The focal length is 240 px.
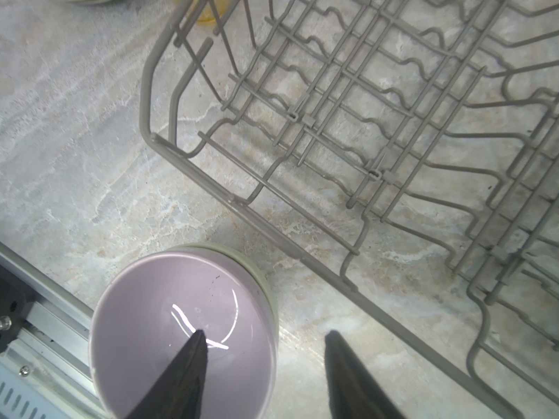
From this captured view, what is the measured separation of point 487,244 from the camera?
211 mm

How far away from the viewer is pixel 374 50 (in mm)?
216

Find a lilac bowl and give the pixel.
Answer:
(184, 326)

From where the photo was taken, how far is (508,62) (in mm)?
213

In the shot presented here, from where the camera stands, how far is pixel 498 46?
0.708ft

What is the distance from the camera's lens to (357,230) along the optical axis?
217mm

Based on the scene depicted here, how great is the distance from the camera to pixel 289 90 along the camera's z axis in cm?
22.3

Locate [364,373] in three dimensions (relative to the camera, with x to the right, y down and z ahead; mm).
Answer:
(26, 48, 75)

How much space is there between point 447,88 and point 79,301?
0.40 meters

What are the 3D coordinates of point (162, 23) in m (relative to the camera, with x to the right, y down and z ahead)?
(-0.119, -0.177, 0.231)

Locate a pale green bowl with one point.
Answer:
(269, 292)

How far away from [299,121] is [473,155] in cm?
15.3

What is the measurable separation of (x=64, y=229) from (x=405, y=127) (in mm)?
346

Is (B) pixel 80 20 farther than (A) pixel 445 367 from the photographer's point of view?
Yes

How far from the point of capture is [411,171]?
21.6 cm

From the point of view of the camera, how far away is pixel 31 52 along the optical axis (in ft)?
0.78

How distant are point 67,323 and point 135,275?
165 mm

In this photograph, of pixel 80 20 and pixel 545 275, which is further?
pixel 80 20
